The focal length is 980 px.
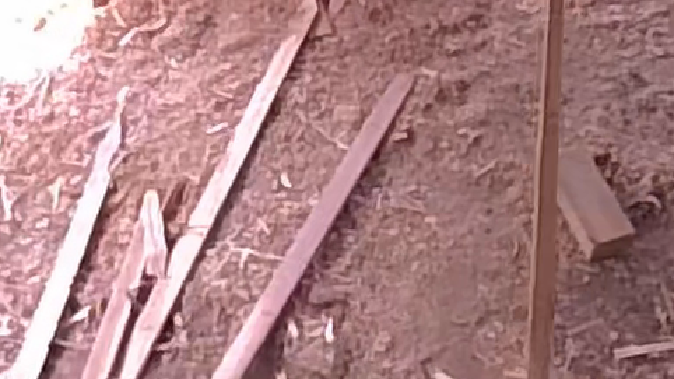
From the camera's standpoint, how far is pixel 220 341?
33.71 inches

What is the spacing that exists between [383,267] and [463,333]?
0.317 feet

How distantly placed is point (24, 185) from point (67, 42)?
19.3 centimetres

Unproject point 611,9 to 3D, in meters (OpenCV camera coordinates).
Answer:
(0.304, -0.200, 1.065)

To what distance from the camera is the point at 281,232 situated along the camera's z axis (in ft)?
2.992

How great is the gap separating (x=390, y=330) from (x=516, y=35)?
381mm

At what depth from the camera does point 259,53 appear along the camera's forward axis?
3.434 ft

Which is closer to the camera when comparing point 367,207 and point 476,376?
point 476,376

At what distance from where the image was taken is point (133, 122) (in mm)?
1004

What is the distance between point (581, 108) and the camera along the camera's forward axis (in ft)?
3.215

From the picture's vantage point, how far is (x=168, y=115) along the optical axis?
1.006m

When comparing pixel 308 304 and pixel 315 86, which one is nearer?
pixel 308 304

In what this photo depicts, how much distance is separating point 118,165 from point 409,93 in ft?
0.978

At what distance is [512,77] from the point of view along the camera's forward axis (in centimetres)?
100.8

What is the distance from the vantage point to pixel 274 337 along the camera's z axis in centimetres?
83.8

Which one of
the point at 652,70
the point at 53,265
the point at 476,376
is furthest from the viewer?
the point at 652,70

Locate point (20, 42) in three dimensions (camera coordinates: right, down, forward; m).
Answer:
(-0.348, -0.162, 1.104)

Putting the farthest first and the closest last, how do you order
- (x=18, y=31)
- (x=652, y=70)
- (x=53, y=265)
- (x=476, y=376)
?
(x=18, y=31)
(x=652, y=70)
(x=53, y=265)
(x=476, y=376)

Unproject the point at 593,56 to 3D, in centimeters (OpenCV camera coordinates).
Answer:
(27.3, -14.2, 102.7)

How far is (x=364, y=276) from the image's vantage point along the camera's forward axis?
0.883 metres

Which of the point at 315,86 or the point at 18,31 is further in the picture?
the point at 18,31

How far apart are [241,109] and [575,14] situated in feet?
1.257

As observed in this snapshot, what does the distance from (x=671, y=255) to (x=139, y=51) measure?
0.585m
